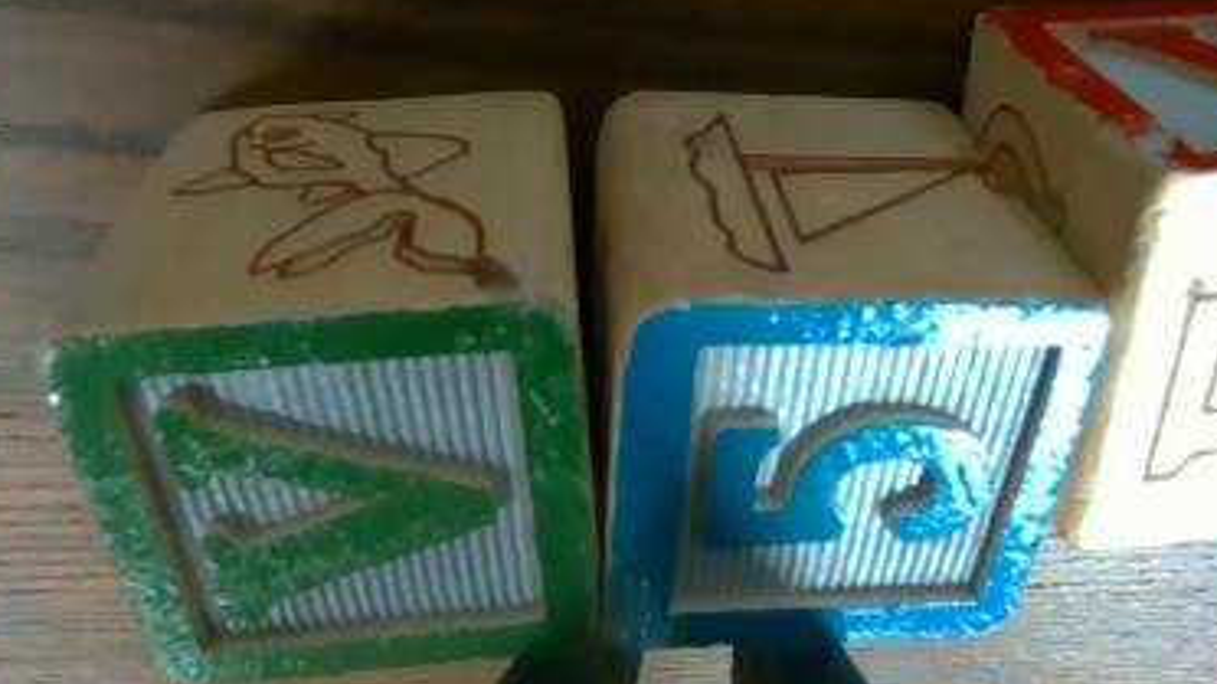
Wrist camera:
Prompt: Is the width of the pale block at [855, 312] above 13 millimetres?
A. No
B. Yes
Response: B.

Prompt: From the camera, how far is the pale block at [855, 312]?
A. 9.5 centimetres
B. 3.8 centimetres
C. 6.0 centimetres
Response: C.

